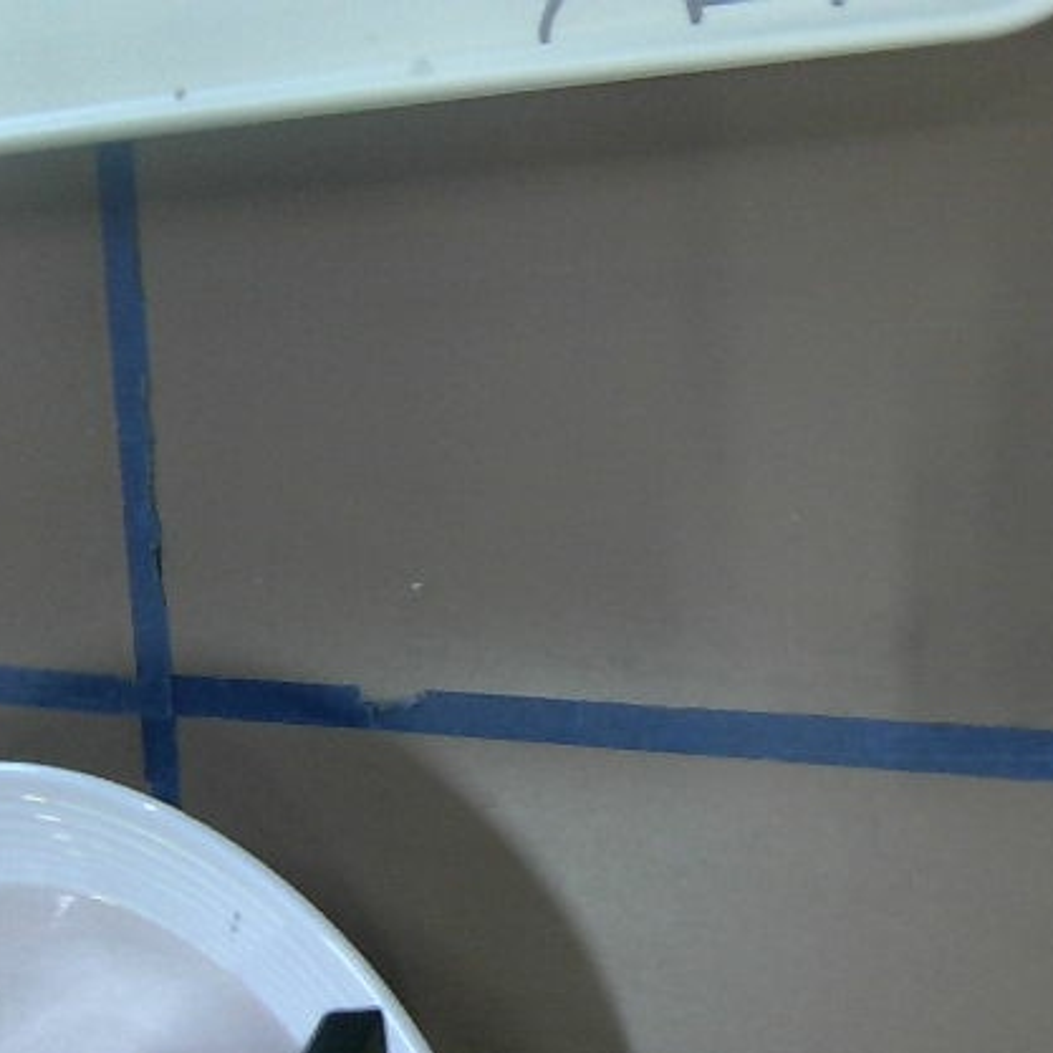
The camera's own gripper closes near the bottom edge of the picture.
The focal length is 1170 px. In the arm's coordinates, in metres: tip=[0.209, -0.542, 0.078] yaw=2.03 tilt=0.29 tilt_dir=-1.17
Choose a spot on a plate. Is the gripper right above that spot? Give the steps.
Plate: pixel (66, 958)
Spot straight below the gripper: (824, 855)
Gap right in the image ≈ -0.181 m
Gap up in the image ≈ -0.033 m
Image right, in the arm's axes = (cos(yaw), sin(yaw)) = (cos(2.03), sin(2.03)) = (-0.443, 0.896)
Image up, in the arm's axes = (-sin(yaw), cos(yaw)) = (-0.896, -0.443)
Move = gap right × image right + gap up × image up = -0.181 × (-0.443, 0.896) + (-0.033) × (-0.896, -0.443) = (0.110, -0.148) m
Target = tip + move = (0.209, -0.542) + (0.110, -0.148) = (0.319, -0.690) m
Length of the move = √(0.110² + (-0.148)²) = 0.184 m
Lined up (within 0.02 m)? 0.184 ≥ 0.02, so no
